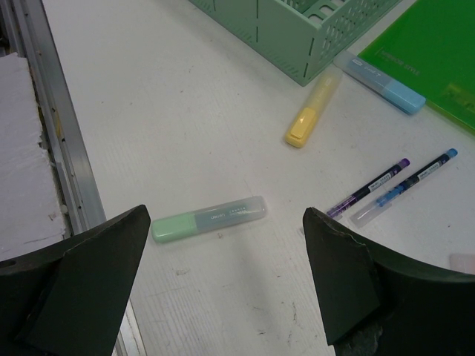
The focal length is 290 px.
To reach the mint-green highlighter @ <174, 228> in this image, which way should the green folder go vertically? Down
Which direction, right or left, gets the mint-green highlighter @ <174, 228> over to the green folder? Right
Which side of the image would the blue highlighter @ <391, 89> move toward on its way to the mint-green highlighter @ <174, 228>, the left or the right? Left
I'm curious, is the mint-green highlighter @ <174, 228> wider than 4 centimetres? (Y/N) N
